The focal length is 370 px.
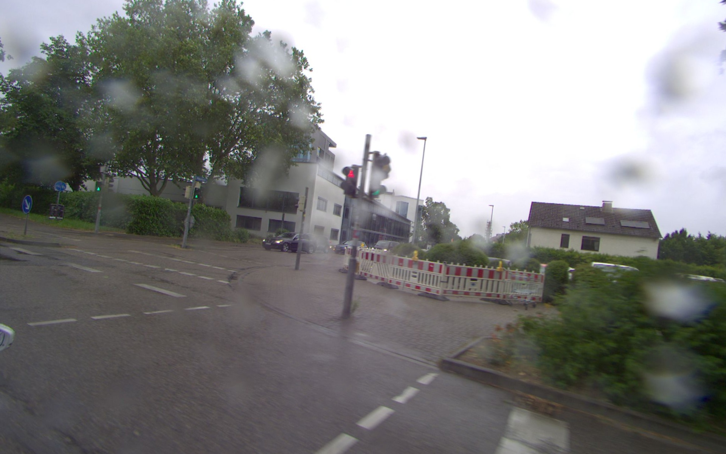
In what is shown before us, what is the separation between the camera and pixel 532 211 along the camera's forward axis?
53.0 meters

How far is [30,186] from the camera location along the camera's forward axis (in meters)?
35.0

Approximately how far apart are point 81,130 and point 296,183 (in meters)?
20.4

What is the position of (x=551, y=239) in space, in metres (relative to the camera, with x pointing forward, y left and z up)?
(48.85, -24.40, -0.32)

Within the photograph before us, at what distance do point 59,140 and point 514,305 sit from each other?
39.6 meters

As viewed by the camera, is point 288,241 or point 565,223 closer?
point 288,241

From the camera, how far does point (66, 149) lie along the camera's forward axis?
30.7 meters

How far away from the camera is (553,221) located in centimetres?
4968

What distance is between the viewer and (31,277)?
716 centimetres

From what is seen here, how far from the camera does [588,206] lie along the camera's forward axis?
173 ft

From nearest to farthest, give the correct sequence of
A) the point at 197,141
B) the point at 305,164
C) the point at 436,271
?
1. the point at 436,271
2. the point at 197,141
3. the point at 305,164

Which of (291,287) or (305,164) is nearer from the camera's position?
(291,287)

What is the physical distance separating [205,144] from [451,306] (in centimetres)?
2641

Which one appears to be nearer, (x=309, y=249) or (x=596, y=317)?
(x=596, y=317)

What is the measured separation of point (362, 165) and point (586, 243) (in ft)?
177

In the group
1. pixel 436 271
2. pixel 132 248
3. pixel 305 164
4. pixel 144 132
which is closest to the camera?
pixel 436 271

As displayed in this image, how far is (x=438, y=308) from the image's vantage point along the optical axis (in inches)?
374

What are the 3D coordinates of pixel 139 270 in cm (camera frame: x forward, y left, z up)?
(992, 598, -86)

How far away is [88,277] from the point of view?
26.1ft

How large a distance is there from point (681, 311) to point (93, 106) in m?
43.1

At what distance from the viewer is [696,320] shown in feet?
13.0

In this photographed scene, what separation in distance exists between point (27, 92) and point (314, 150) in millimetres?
23134

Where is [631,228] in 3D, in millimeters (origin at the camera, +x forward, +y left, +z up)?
(46163, -33001, 1049)
